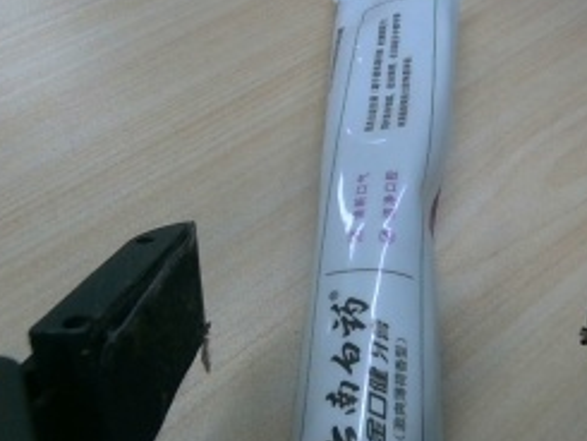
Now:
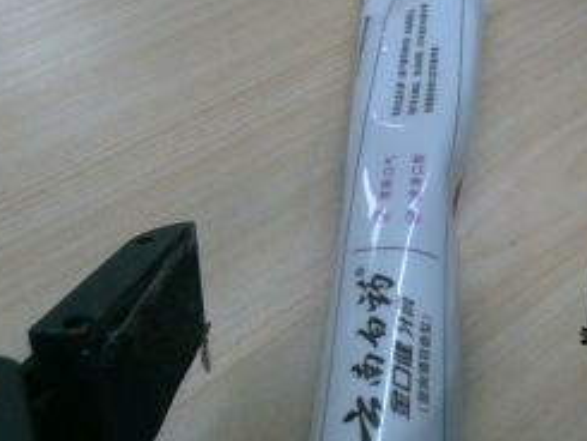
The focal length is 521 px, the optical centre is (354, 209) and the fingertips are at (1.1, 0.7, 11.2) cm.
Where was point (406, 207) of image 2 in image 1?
[379, 226]
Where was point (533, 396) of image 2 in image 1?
[517, 411]
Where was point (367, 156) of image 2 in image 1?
[341, 174]
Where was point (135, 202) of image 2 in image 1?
[110, 227]
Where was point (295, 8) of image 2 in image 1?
[269, 21]
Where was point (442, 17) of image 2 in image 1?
[414, 27]
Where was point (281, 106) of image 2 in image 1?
[256, 122]
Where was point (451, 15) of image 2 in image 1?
[424, 24]
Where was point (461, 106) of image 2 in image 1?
[434, 118]
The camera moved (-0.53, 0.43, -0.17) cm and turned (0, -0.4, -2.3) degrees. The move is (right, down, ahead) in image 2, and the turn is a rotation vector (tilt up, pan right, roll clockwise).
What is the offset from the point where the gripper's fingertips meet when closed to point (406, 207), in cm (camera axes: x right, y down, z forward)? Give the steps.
Match in image 1: (379, 226)
Lens distortion: small
Without the rotation = (379, 226) rotated by (0, 0.4, 2.3) degrees = (382, 227)
Shift in x = 382 - 406 = -24 px
Pixels from centre = 382 - 354 = 28 px
Depth = (focal length * move right - pixels from centre * move ahead) / shift = (521 * (-0.53) - 28 * (-0.17)) / (-24) = (-276.13 - (-4.76)) / (-24) = -271.37 / (-24) = 11.3 cm
Right of the camera = (x - centre x) * depth / focal length = (406 - 354) * 11.3 / 521 = 1.1 cm
Down from the camera = (y - centre y) * depth / focal length = (207 - 209) * 11.3 / 521 = 0.0 cm
From the fingertips = (right, down, depth) - fingertips = (1.1, 0.0, 11.3) - (1.1, 0.7, 11.2) = (0.0, -0.7, 0.1) cm
Is that point where the fingertips would close? yes
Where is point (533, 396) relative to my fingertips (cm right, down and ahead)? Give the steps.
Match in image 1: (517, 411)
Lens distortion: small
Without the rotation = (517, 411) rotated by (0, 0.4, 2.3) degrees = (513, 418)
Shift in y = 418 - 396 = 22 px
Pixels from centre = 418 - 209 = 209 px
Depth = (focal length * move down - pixels from centre * move ahead) / shift = (521 * 0.43 - 209 * (-0.17)) / 22 = (224.03 - (-35.53)) / 22 = 259.56 / 22 = 11.8 cm
Right of the camera = (x - centre x) * depth / focal length = (533 - 354) * 11.8 / 521 = 4.1 cm
Down from the camera = (y - centre y) * depth / focal length = (396 - 209) * 11.8 / 521 = 4.2 cm
From the fingertips = (right, down, depth) - fingertips = (4.1, 4.2, 11.8) - (1.1, 0.7, 11.2) = (3.0, 3.5, 0.6) cm
Is that point where the fingertips would close? no
